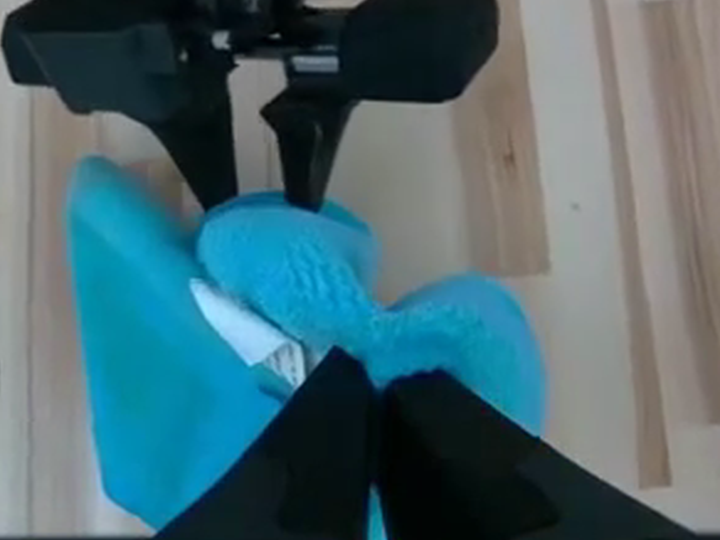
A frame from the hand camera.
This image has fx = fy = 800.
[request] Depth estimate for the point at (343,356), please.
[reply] 10.1 cm
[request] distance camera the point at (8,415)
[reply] 37.4 cm
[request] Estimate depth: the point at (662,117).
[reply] 40.5 cm
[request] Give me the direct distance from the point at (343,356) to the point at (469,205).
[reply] 30.3 cm
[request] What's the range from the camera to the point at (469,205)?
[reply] 39.6 cm
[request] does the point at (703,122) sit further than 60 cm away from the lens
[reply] No
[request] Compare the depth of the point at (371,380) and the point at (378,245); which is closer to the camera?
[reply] The point at (371,380)
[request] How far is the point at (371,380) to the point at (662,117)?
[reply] 35.7 cm
